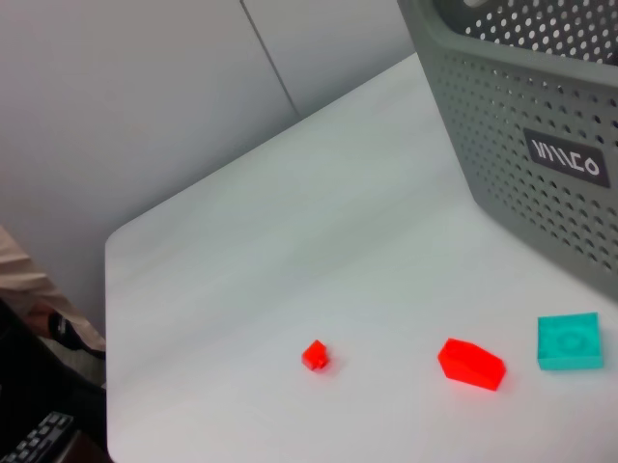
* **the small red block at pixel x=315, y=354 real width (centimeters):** 2
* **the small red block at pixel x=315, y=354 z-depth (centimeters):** 39
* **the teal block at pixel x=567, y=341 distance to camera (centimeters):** 32
